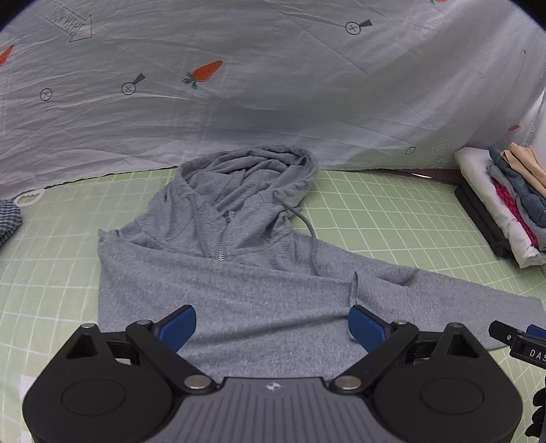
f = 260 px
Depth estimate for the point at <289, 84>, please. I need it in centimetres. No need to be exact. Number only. 38
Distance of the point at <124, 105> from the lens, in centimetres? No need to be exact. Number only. 35
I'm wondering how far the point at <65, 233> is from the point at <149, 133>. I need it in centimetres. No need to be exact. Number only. 24
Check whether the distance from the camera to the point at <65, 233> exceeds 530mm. no
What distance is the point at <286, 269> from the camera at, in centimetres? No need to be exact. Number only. 29
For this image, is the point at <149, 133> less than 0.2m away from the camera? no
